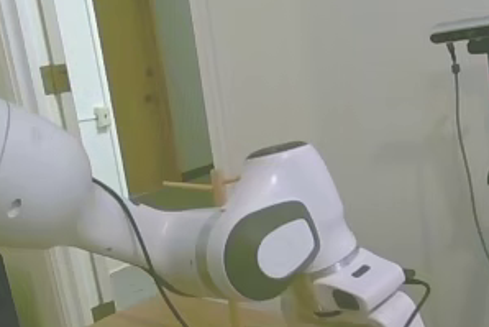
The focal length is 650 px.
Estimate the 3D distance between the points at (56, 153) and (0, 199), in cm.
5.3
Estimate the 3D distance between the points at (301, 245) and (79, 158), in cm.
22.7
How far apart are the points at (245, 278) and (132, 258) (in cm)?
13.2
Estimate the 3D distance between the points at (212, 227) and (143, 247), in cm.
8.5
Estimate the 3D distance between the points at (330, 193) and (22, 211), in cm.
31.5
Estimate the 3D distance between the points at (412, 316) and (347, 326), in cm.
8.2
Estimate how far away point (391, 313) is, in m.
0.643
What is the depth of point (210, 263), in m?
0.609
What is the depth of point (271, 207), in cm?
61.5
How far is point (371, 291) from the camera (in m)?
0.638
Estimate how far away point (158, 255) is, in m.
0.671
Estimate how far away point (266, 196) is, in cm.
62.4
